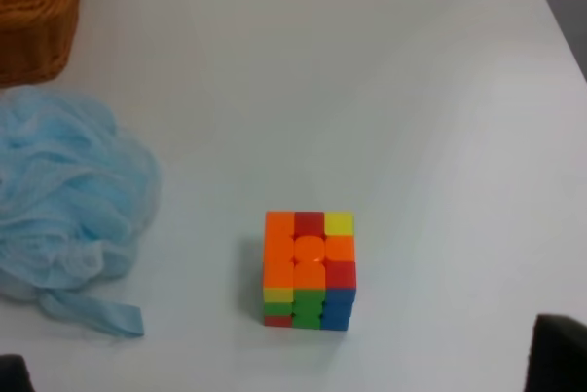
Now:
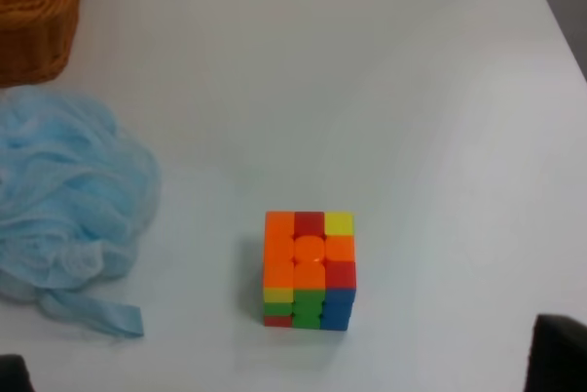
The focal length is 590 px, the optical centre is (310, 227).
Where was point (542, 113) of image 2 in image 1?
out of view
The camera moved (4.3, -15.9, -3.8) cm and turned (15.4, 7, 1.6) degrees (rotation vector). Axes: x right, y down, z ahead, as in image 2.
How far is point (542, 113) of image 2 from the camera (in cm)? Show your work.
Match in image 1: out of view, so can't triangulate
Estimated depth ~ 48.2 cm
